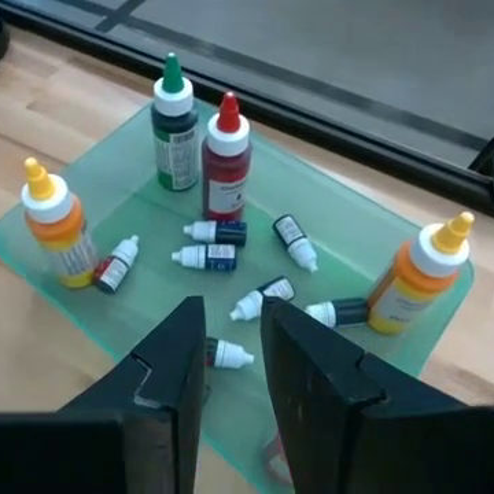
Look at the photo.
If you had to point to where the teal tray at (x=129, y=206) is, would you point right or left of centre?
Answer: Left.
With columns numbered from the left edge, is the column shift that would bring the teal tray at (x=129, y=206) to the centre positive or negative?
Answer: Positive.
